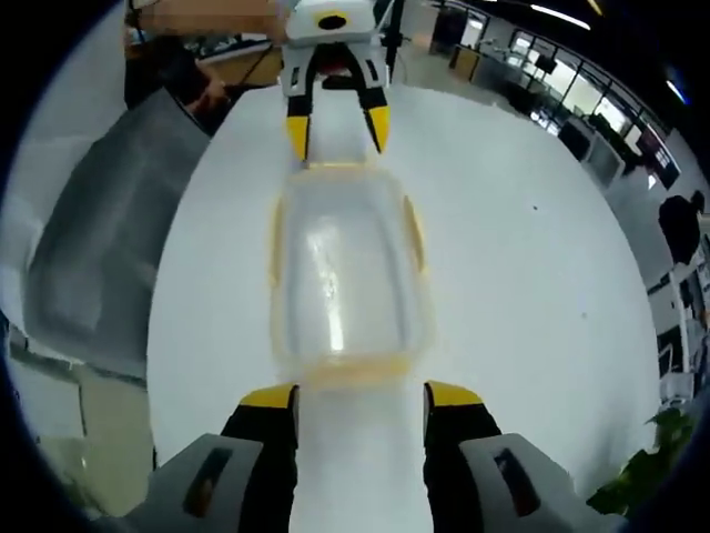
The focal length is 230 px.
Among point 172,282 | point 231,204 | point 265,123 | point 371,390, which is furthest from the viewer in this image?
point 265,123

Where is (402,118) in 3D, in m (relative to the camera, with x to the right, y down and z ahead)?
(0.090, -0.323, 0.407)

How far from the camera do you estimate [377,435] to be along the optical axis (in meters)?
0.17

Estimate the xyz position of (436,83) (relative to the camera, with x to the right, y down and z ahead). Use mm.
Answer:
(1177, -2878, 2561)

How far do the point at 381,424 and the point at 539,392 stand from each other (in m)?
0.20

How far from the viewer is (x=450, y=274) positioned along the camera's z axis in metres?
0.25

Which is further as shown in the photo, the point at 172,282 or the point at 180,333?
the point at 172,282

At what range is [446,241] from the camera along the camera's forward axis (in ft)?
0.89

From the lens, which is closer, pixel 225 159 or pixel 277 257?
pixel 277 257

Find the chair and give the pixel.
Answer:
(100, 255)

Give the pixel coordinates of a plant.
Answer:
(649,472)

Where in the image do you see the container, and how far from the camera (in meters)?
[344,272], 0.241 meters

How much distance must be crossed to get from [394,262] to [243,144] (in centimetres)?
33.2

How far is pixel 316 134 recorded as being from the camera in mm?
349

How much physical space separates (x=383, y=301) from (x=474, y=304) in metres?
0.10

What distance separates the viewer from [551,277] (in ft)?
0.88

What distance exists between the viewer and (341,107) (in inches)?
16.13

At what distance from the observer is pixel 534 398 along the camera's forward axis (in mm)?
191

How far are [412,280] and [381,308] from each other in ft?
0.15

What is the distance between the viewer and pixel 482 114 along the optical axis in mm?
503
